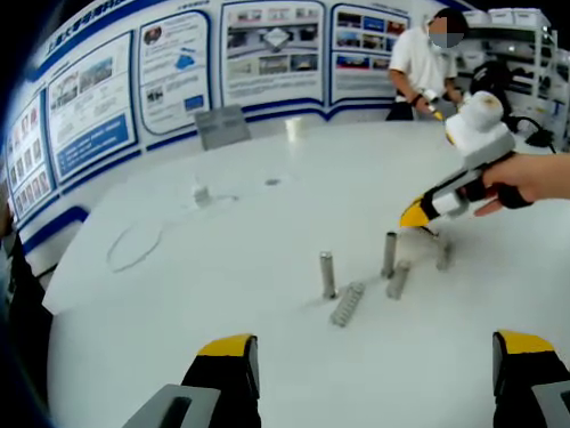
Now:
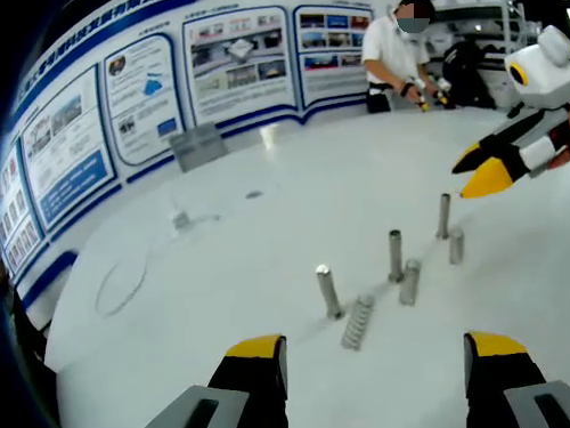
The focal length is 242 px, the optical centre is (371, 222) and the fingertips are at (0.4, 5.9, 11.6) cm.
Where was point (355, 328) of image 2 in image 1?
[345, 310]
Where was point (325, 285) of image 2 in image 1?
[325, 268]
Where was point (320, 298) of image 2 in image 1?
[319, 279]
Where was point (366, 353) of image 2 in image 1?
[353, 332]
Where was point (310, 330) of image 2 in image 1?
[305, 305]
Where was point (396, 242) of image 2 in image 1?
[391, 242]
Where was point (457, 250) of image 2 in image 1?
[444, 258]
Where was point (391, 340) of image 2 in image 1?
[374, 324]
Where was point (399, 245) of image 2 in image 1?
[394, 246]
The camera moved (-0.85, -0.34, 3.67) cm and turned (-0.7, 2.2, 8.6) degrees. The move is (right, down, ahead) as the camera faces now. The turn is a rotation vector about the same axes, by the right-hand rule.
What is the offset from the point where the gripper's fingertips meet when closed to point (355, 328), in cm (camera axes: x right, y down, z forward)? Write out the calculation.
In image 1: (345, 310)
Lens distortion: too large to triangulate
Depth ≈ 19.6 cm
Right of the camera ≈ -1.3 cm
Down from the camera ≈ 9.1 cm
Offset = (right, down, depth) - fingertips = (-1.3, 9.1, 19.6) - (0.4, 5.9, 11.6) = (-1.7, 3.2, 8.0) cm
Would the fingertips close on that exact spot? no
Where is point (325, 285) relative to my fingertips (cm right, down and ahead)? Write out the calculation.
In image 1: (325, 268)
Lens distortion: too large to triangulate
Depth ≈ 18.5 cm
Right of the camera ≈ -3.6 cm
Down from the camera ≈ 5.0 cm
Offset = (right, down, depth) - fingertips = (-3.6, 5.0, 18.5) - (0.4, 5.9, 11.6) = (-4.0, -0.9, 6.9) cm
Would the fingertips close on that exact spot? no
